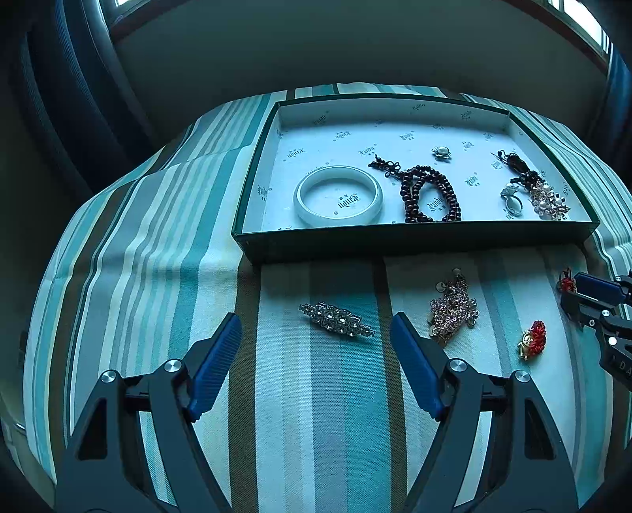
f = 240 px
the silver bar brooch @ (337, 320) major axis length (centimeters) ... 4.6
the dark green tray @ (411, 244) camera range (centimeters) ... 14.2
